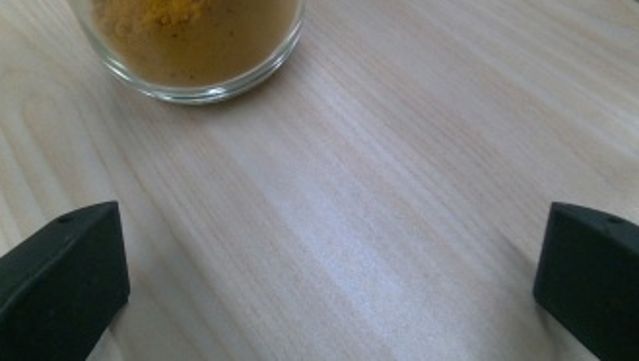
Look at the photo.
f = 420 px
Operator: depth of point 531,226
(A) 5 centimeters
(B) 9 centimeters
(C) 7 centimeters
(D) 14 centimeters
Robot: D
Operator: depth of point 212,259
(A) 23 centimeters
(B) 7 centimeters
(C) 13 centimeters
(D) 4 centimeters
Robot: C
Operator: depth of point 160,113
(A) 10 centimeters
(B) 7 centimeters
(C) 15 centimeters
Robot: C
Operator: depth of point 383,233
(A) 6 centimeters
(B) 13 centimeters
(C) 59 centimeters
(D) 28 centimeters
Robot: B
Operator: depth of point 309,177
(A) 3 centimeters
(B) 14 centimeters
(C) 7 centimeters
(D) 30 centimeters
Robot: B
